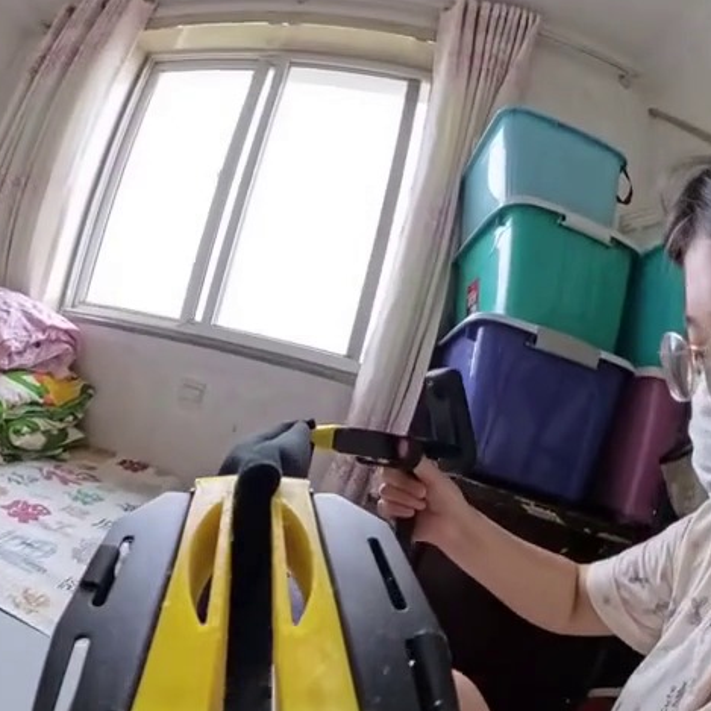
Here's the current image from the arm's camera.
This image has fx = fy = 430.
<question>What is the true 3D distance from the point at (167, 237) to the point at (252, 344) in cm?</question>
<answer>89 cm</answer>
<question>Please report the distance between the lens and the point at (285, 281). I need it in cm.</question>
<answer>218 cm</answer>
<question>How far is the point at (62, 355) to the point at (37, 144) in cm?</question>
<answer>129 cm</answer>
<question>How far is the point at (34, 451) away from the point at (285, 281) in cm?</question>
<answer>144 cm</answer>
